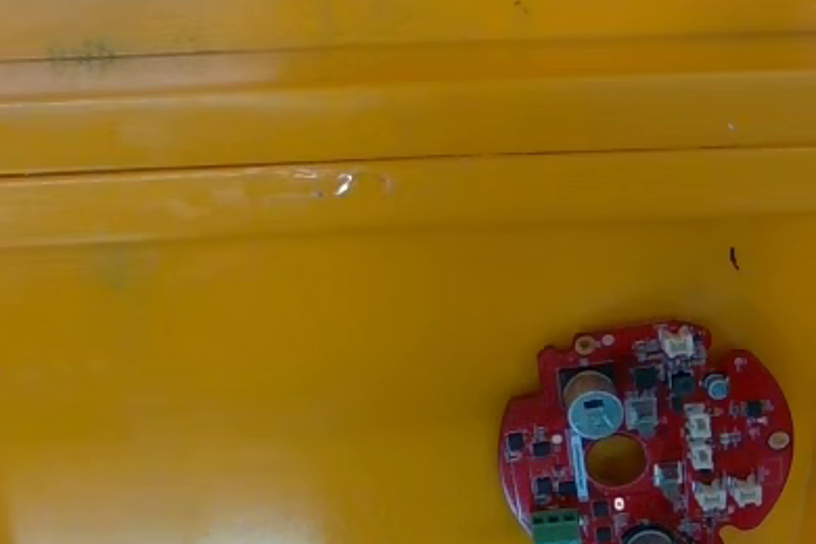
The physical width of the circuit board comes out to 3.6in.
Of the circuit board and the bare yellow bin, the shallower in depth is the bare yellow bin.
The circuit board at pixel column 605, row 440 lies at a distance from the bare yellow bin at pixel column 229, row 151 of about 6.2in.
